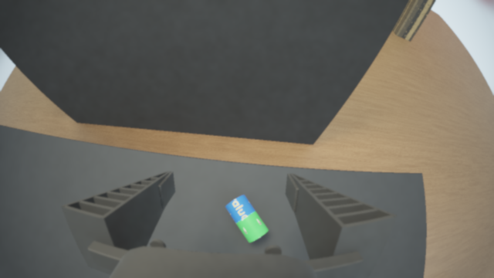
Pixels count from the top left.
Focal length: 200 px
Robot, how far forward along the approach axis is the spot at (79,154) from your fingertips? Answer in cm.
around 12.3 cm
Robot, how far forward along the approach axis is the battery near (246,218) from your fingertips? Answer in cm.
around 5.3 cm
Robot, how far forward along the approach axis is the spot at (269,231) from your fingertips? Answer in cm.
around 6.5 cm
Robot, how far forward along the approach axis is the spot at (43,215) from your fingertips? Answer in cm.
around 5.1 cm
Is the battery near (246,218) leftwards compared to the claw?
no
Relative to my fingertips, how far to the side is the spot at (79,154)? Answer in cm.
left: 27.2 cm
